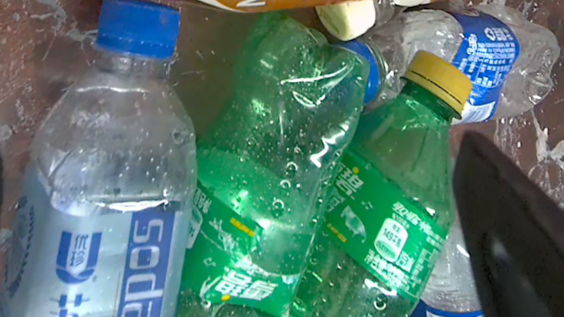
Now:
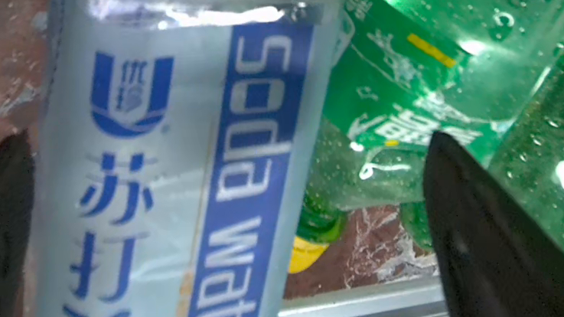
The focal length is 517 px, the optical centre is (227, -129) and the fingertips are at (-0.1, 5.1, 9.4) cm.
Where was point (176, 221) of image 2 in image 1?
out of view
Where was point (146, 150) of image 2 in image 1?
[84, 292]
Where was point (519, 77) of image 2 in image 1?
[292, 242]
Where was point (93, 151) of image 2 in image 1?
[55, 295]
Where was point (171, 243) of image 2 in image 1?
out of view
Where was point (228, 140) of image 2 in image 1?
[128, 287]
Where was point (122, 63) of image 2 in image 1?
[75, 236]
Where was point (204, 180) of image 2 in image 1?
[114, 313]
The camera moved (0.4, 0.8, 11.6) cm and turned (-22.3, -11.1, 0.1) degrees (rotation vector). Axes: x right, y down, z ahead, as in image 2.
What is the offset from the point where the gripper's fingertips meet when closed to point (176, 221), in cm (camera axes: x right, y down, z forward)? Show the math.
Same point in image 1: out of view, so can't triangulate
Depth by eye ≈ 9.2 cm
Right of the camera ≈ -0.9 cm
Down from the camera ≈ 5.8 cm
From the fingertips = (right, down, depth) - fingertips = (-0.9, 5.8, 9.2) - (-0.1, 5.1, 9.4) = (-0.8, 0.7, -0.2) cm
Is that point where the fingertips would close? yes
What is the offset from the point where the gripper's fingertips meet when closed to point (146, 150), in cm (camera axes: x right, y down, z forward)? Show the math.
Same point in image 1: (84, 292)
Lens distortion: small, but non-square pixels can throw off triangulation
Depth by eye ≈ 8.8 cm
Right of the camera ≈ -1.4 cm
Down from the camera ≈ 4.4 cm
From the fingertips = (right, down, depth) - fingertips = (-1.4, 4.4, 8.8) - (-0.1, 5.1, 9.4) = (-1.3, -0.7, -0.6) cm
Is that point where the fingertips would close? yes
